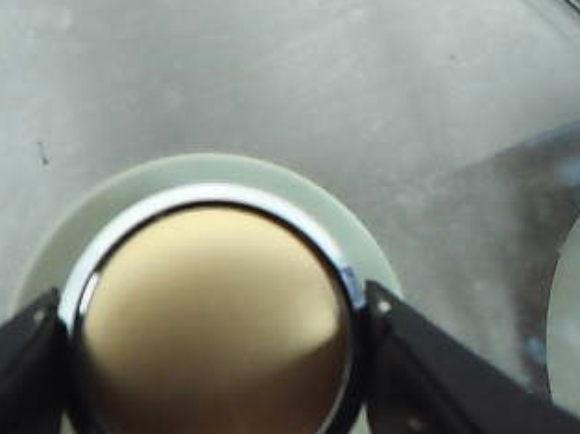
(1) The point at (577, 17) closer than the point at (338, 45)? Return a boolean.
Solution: True
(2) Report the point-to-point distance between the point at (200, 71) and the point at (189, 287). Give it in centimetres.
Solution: 37.3
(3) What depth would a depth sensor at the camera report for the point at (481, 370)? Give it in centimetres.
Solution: 10.3
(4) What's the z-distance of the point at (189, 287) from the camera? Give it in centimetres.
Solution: 11.3
